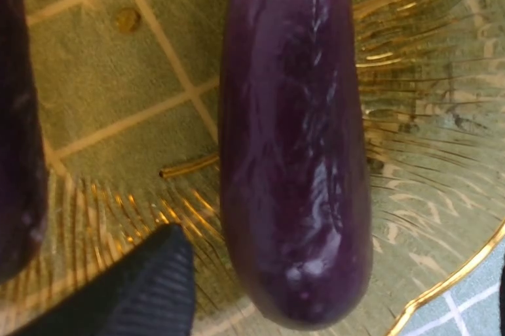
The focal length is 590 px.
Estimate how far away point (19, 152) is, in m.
0.148
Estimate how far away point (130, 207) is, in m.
0.187
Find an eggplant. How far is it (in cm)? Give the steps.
Position in the image: (293, 158)
Edge pixels: (219, 106), (359, 100)
Apparent span = √((359 - 219)² + (106 - 100)²) = 140 px
Physical span ≈ 3.7 cm
Depth = focal length · physical span / apparent span = 590 · 3.7 / 140 = 15.6 cm
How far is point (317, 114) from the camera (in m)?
0.149
